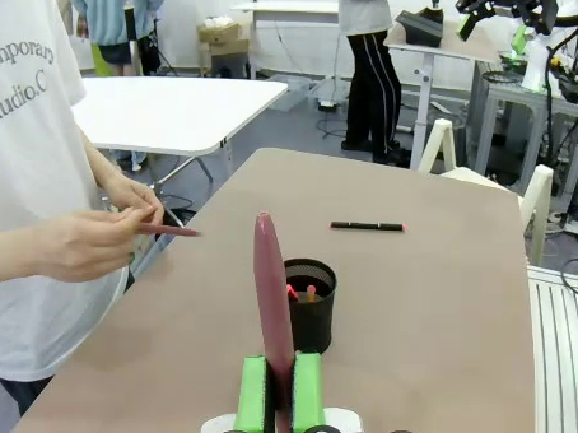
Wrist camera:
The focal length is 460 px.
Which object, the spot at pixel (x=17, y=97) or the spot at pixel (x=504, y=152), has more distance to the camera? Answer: the spot at pixel (x=504, y=152)
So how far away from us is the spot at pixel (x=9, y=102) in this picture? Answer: approx. 51.0 centimeters
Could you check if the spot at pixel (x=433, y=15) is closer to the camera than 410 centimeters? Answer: yep
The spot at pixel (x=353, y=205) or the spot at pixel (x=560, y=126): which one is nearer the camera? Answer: the spot at pixel (x=353, y=205)
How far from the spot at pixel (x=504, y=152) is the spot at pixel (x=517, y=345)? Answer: approx. 246.3 centimeters
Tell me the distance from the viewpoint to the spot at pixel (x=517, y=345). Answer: approx. 57.8 centimeters
